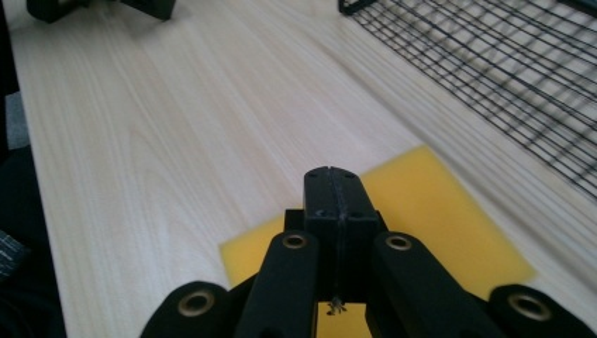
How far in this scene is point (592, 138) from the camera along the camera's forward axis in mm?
164

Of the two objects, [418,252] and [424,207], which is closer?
[418,252]

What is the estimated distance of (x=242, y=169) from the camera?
0.620ft

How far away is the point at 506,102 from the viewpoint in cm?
18.3

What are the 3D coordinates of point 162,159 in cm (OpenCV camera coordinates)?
(-9.0, -0.6, 20.2)

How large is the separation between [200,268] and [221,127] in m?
0.093

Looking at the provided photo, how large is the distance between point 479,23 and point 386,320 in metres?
0.231

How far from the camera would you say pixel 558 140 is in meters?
0.166

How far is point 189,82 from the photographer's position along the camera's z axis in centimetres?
23.4

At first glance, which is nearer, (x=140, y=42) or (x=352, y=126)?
(x=352, y=126)

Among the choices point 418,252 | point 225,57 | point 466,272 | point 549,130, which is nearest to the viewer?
point 418,252

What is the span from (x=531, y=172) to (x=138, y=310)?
0.218 m

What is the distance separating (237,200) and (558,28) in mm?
238

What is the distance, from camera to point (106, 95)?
243mm

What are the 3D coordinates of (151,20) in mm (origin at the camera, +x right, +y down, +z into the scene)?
(-137, -139, 284)

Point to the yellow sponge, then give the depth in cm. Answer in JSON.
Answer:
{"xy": [435, 211], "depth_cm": 15.9}

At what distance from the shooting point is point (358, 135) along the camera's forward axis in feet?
0.616

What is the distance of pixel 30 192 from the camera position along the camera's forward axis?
0.267 metres

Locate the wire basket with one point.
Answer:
(493, 48)
